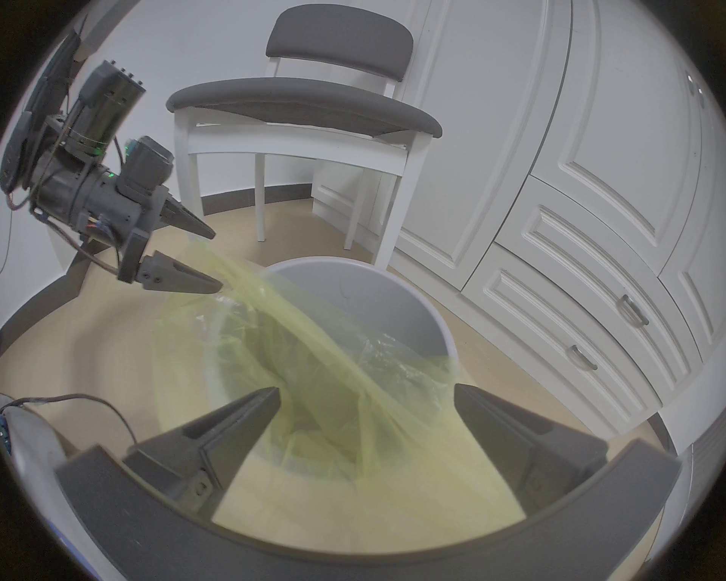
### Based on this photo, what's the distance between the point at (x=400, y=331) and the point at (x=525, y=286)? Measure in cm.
Approximately 40 centimeters

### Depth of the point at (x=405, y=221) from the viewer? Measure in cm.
Approximately 59 centimeters

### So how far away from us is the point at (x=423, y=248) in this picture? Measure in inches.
Approximately 23 inches

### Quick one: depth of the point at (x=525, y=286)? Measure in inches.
Approximately 16 inches

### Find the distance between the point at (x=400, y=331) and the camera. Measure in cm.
Approximately 26 centimeters

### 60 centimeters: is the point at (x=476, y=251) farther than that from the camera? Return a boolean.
False

